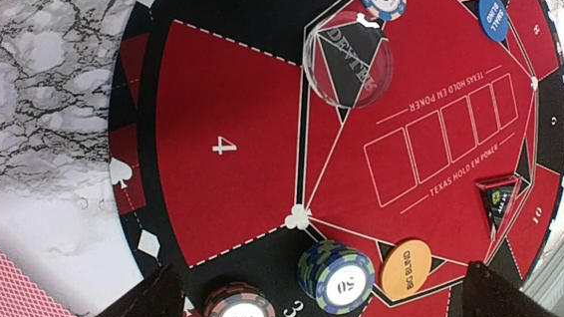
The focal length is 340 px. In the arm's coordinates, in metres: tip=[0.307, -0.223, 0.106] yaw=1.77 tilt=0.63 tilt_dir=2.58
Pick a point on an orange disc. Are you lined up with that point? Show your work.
Orange disc: at (408, 262)
Where the gripper would land if lowered straight down: (243, 210)
Error right in the image ≈ 0.117 m
Error up in the image ≈ -0.057 m
Image right, in the arm's axes = (cos(yaw), sin(yaw)) = (cos(1.77), sin(1.77)) = (-0.198, 0.980)
Image up, in the arm's axes = (-sin(yaw), cos(yaw)) = (-0.980, -0.198)
Move = error right × image right + error up × image up = 0.117 × (-0.198, 0.980) + (-0.057) × (-0.980, -0.198) = (0.033, 0.126) m
Goal = tip + move = (0.307, -0.223) + (0.033, 0.126) = (0.340, -0.097) m
Distance to move = √(0.033² + 0.126²) = 0.130 m
Lined up (within 0.02 m)? 0.130 ≥ 0.02, so no
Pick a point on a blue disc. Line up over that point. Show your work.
Blue disc: at (492, 11)
Where the gripper would land if lowered straight down: (243, 210)
Error right in the image ≈ 0.229 m
Error up in the image ≈ 0.147 m
Image right, in the arm's axes = (cos(yaw), sin(yaw)) = (cos(1.77), sin(1.77)) = (-0.198, 0.980)
Image up, in the arm's axes = (-sin(yaw), cos(yaw)) = (-0.980, -0.198)
Move = error right × image right + error up × image up = 0.229 × (-0.198, 0.980) + 0.147 × (-0.980, -0.198) = (-0.189, 0.195) m
Goal = tip + move = (0.307, -0.223) + (-0.189, 0.195) = (0.118, -0.028) m
Distance to move = √((-0.189)² + 0.195²) = 0.272 m
Lined up before moving (within 0.02 m)? 0.272 ≥ 0.02, so no
